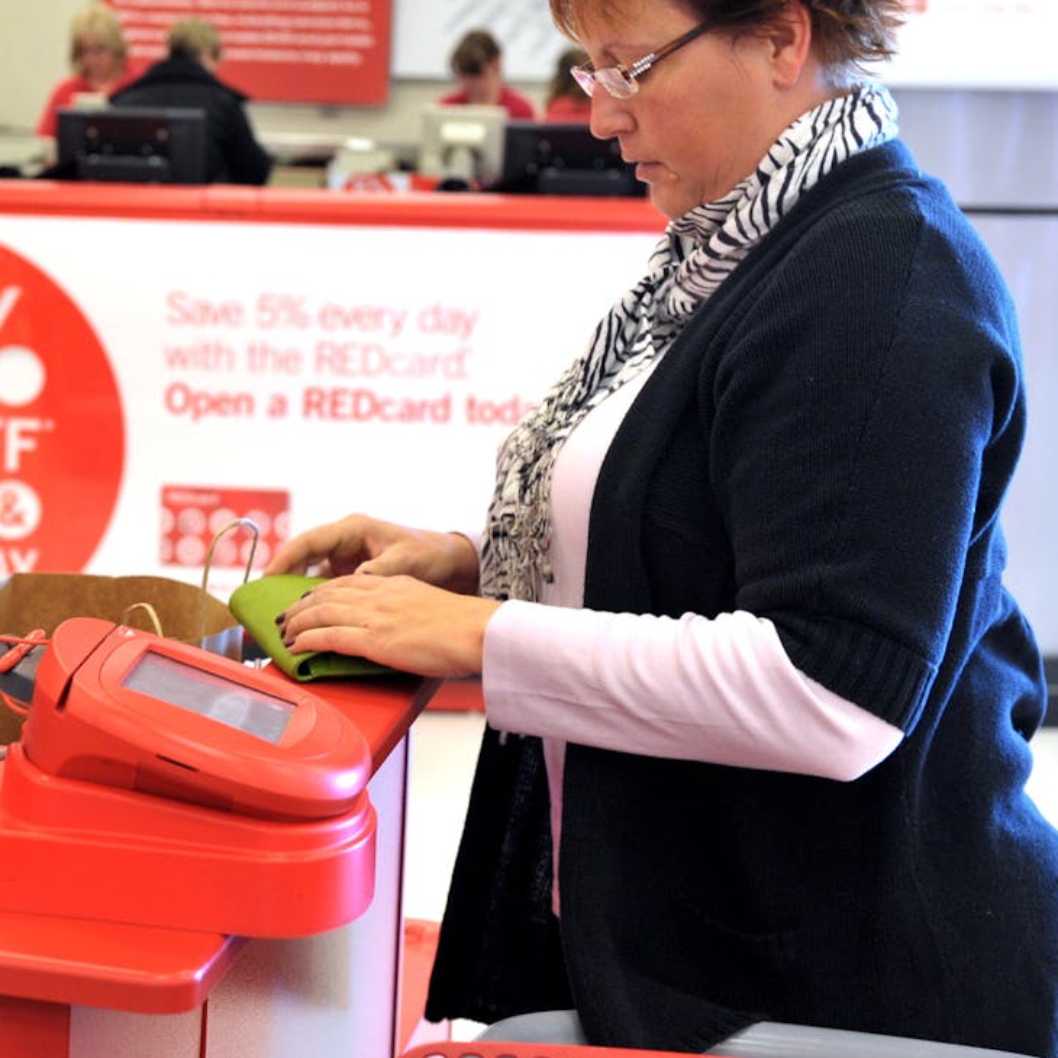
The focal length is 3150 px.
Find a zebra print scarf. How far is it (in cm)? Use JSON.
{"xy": [661, 322], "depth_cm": 184.1}
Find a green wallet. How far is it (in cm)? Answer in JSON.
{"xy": [267, 632], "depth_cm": 181.2}
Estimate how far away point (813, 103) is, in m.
1.759
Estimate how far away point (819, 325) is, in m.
1.647
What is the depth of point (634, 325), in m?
1.887
